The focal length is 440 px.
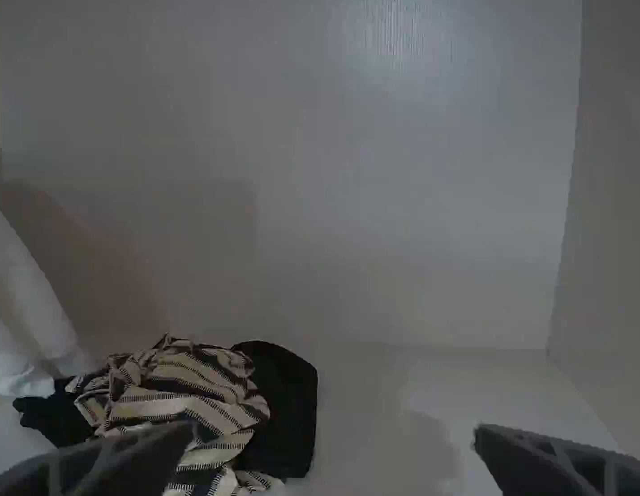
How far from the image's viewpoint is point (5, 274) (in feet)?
1.46

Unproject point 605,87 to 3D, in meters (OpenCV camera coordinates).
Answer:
(0.357, -0.209, 0.516)

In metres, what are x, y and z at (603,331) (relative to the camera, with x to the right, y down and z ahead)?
(0.346, 0.097, 0.490)

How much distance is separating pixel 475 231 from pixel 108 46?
2.141 ft

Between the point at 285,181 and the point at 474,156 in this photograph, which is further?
the point at 285,181

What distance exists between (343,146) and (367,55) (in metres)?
0.13

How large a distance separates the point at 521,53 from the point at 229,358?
567 mm

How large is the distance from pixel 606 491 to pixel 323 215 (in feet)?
2.08

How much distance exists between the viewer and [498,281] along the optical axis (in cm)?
66.3

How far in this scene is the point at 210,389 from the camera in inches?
15.98

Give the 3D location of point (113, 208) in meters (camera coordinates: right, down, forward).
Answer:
(-0.354, -0.071, 0.748)

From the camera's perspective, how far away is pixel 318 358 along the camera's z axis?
25.78 inches

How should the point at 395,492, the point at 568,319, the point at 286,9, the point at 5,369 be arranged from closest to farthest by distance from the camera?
1. the point at 395,492
2. the point at 5,369
3. the point at 568,319
4. the point at 286,9

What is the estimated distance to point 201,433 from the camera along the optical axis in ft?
1.16

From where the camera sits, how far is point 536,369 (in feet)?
1.97

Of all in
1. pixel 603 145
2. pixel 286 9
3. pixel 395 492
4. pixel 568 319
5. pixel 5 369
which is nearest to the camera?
pixel 395 492

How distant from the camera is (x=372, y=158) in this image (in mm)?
663

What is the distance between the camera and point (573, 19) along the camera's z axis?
0.58 metres

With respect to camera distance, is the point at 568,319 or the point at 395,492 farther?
the point at 568,319

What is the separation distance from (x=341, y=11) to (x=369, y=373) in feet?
1.70

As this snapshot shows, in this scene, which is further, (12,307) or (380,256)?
(380,256)

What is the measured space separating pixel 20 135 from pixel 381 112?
24.92 inches

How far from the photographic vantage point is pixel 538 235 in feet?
2.10
